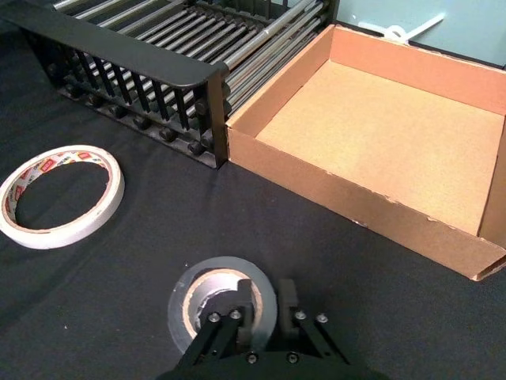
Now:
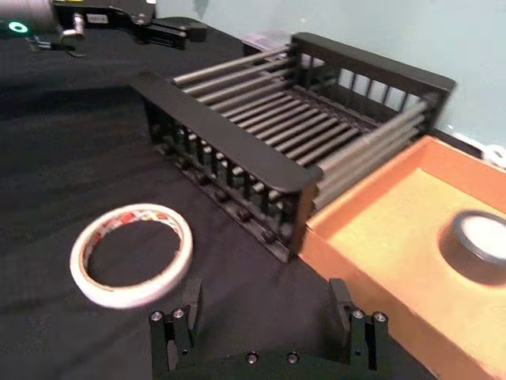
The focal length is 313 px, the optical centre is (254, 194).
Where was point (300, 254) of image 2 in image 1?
[229, 158]
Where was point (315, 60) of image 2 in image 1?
out of view
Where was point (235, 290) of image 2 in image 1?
[173, 203]
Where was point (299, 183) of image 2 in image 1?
[202, 76]
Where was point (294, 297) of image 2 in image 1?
[230, 195]
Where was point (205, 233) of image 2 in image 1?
[133, 161]
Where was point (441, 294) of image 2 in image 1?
[359, 162]
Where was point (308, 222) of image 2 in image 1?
[227, 123]
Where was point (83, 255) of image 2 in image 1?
[7, 209]
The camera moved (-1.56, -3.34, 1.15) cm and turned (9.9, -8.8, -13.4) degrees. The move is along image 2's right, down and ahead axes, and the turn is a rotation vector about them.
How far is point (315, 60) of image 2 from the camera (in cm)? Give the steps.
In image 1: out of view, so can't triangulate
Depth ≈ 42.4 cm
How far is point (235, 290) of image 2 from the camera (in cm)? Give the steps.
In image 1: (173, 203)
Lens distortion: small
Without the rotation = (173, 203) rotated by (-9.9, 8.8, 13.4) degrees = (215, 243)
Disparity in y = 243 − 290 = -47 px
Pixels from centre = 243 − 194 = 49 px
Depth = (focal length × move down − pixels from centre × move ahead) / disparity = (313 × (-3.34) − 49 × 1.15) / (-47) = (-1045.42 − 56.35) / (-47) = -1101.77 / (-47) = 23.4 cm
